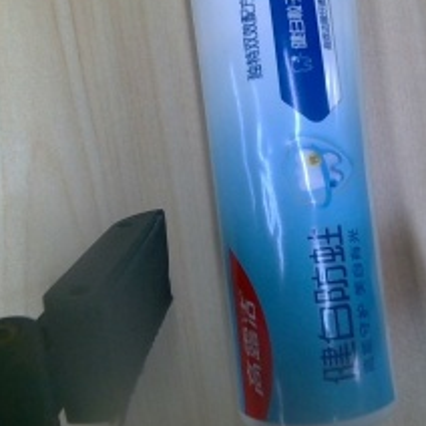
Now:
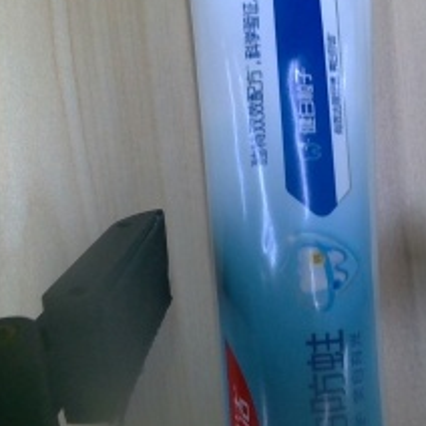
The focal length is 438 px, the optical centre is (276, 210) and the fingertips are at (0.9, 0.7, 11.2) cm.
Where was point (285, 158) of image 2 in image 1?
[279, 71]
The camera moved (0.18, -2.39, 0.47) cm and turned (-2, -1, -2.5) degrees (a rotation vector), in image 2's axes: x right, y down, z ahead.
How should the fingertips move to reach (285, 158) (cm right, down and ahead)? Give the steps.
In image 1: (279, 71)
Lens distortion: small
Without the rotation = (279, 71) rotated by (2, 1, 2.5) degrees = (293, 54)
Shift in y = 54 - 158 = -104 px
Pixels from centre = 54 - 210 = -156 px
Depth = (focal length × move down - pixels from centre × move ahead) / shift = (438 × (-2.39) - (-156) × 0.47) / (-104) = (-1046.82 - (-73.32)) / (-104) = -973.5 / (-104) = 9.4 cm
Right of the camera = (x - centre x) × depth / focal length = (285 - 276) × 9.4 / 438 = 0.2 cm
Down from the camera = (y - centre y) × depth / focal length = (158 - 210) × 9.4 / 438 = -1.1 cm
From the fingertips = (right, down, depth) - fingertips = (0.2, -1.1, 9.4) - (0.9, 0.7, 11.2) = (-0.7, -1.8, -1.8) cm
Between the fingers? no
